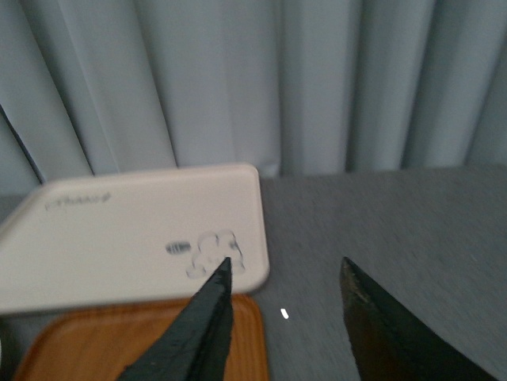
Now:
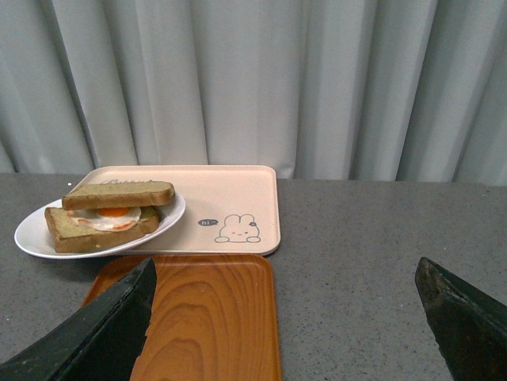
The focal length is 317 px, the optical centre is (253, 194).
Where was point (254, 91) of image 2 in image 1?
[222, 75]
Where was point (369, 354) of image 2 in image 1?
out of view
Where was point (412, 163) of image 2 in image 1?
[418, 147]
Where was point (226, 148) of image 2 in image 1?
[196, 148]
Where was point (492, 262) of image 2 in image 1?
out of view
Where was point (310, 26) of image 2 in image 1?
out of view
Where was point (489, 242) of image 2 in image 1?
out of view
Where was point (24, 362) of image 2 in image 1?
on the gripper
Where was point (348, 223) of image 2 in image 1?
[352, 233]
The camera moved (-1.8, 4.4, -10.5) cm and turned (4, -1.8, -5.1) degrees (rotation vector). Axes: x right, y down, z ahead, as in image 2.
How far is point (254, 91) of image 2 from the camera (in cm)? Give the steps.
Same point in image 1: (222, 75)
Lens distortion: small
Without the rotation = (222, 75) rotated by (-4, 1.8, 5.1) degrees = (242, 98)
Disparity in x = 242 − 254 = -12 px
Pixels from centre = 242 − 253 = -11 px
Depth = (focal length × move right − pixels from centre × move ahead) ÷ disparity = (317 × (-1.8) − (-11) × (-10.5)) ÷ (-12) = (-570.6 − 115.5) ÷ (-12) = -686.1 ÷ (-12) = 57.2 cm
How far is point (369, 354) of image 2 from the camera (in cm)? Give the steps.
Same point in image 1: out of view, so can't triangulate
Estimated depth ≈ 31.9 cm
